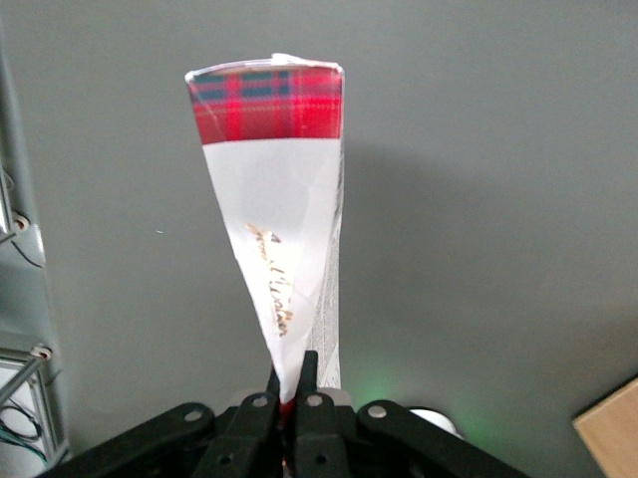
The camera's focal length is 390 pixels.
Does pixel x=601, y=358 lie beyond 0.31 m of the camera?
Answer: yes
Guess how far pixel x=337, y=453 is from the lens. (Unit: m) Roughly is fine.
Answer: 0.09 m
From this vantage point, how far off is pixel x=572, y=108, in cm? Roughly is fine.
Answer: 47 cm
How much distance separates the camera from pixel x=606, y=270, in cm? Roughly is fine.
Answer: 57 cm
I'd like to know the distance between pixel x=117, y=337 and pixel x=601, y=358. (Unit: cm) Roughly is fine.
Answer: 83 cm
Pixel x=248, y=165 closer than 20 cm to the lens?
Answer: yes
